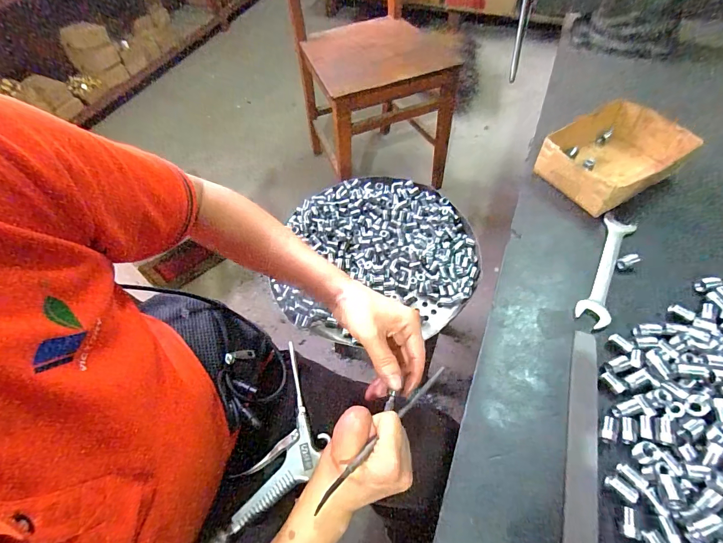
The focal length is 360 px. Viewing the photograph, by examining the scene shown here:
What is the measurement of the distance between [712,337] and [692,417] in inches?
4.06

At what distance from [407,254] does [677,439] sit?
454mm

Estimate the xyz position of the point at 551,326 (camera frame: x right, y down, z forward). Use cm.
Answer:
(20.2, 5.8, 38.4)

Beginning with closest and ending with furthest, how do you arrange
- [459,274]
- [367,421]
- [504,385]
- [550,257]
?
[367,421]
[504,385]
[550,257]
[459,274]

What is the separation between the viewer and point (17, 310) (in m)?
0.18

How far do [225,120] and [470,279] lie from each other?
1515 mm

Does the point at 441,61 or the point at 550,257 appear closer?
the point at 550,257

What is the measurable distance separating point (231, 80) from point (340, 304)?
6.066 feet

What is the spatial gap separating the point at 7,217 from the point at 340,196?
631mm

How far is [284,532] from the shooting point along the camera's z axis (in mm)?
302

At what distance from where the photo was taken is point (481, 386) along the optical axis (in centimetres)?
35.5

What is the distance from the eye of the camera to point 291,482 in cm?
38.5

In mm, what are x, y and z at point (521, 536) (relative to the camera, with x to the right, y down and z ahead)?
(127, 210, 287)

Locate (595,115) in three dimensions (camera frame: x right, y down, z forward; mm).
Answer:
(341, -226, 527)

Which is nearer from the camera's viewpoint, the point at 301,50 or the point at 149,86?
the point at 301,50

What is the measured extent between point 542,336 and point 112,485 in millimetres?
382

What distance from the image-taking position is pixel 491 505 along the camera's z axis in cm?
30.1

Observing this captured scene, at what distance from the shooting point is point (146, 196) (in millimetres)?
277

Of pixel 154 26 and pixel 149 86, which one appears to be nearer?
pixel 149 86

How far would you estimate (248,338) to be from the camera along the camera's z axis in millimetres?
457

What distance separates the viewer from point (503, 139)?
1.48 m

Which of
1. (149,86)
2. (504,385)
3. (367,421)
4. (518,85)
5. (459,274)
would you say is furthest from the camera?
(149,86)

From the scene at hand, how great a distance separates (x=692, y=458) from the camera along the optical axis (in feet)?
0.97
